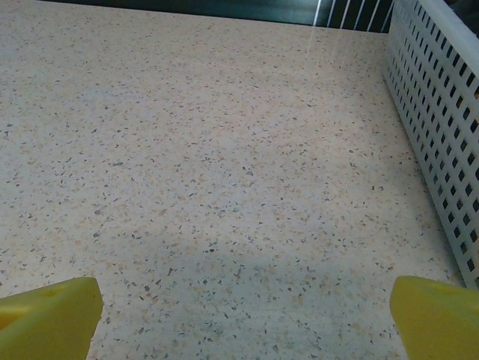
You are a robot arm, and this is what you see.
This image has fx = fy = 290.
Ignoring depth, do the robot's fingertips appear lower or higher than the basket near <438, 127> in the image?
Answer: lower
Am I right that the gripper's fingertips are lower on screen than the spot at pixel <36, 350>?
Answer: no
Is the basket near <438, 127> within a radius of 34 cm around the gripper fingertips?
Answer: yes
